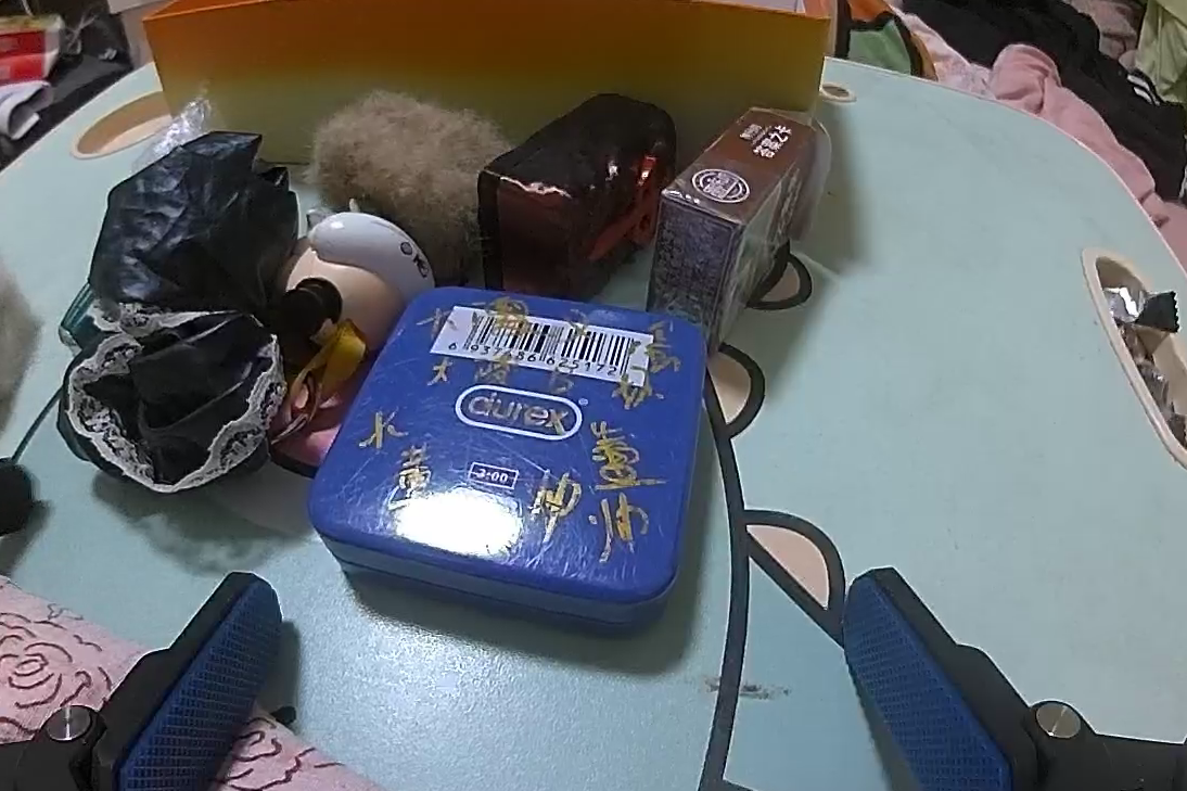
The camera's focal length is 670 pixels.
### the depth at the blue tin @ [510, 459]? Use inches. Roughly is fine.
5 inches

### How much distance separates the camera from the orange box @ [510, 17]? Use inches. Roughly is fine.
6 inches

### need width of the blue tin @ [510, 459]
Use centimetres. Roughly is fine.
6 centimetres

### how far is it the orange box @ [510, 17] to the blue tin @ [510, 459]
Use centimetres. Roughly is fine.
12 centimetres

